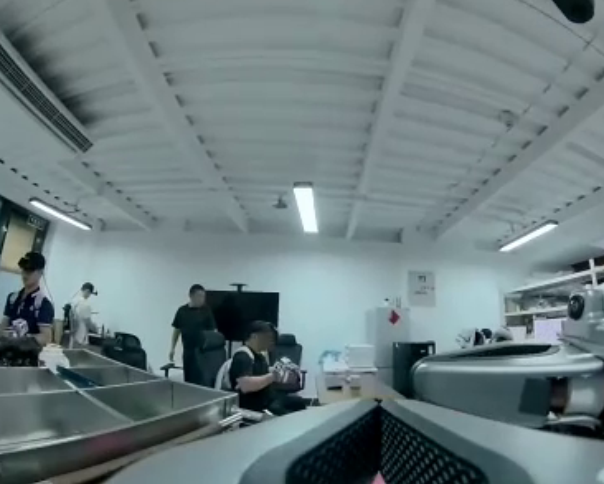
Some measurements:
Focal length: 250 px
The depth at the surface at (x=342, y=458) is 6.9 cm.
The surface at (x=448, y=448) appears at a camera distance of 4.9 cm.
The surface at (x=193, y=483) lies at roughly 4.8 cm from the camera.
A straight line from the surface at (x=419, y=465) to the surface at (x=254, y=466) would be 5.6 cm long.
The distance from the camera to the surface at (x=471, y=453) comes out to 4.3 cm.
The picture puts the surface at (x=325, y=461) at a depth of 6.4 cm.
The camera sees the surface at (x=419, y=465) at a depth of 5.9 cm.
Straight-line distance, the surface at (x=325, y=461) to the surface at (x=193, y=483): 4.2 cm.
